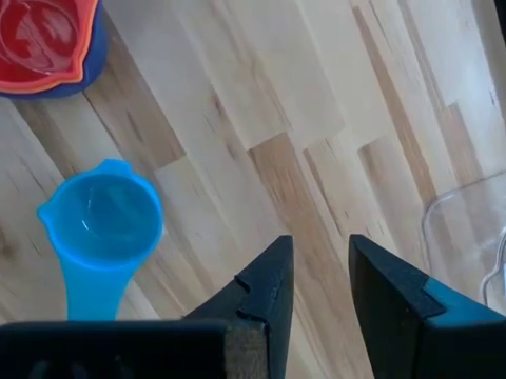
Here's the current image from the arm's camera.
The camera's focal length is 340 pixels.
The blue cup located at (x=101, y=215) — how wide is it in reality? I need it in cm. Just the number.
7.1
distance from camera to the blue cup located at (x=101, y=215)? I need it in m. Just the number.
0.264
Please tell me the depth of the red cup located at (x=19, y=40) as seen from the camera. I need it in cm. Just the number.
21.8
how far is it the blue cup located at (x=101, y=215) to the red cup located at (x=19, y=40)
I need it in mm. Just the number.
128
